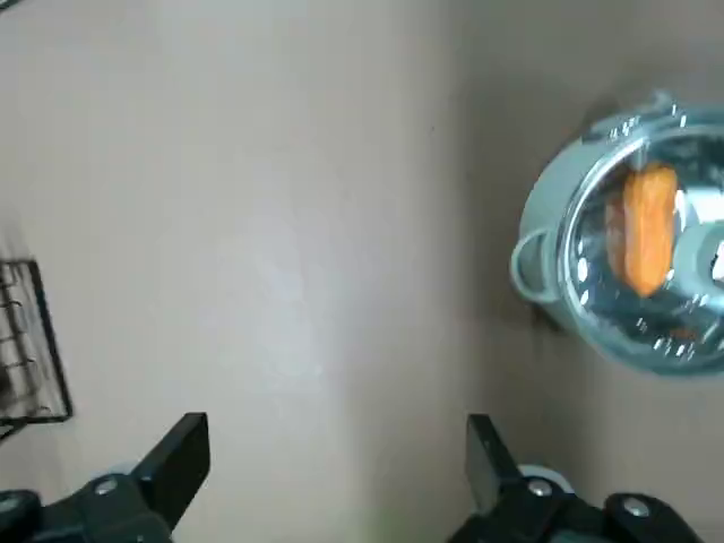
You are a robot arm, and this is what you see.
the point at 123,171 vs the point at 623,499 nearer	the point at 623,499
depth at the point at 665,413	55.7 cm
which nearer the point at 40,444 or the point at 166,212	the point at 166,212
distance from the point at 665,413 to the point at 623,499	58.6 cm
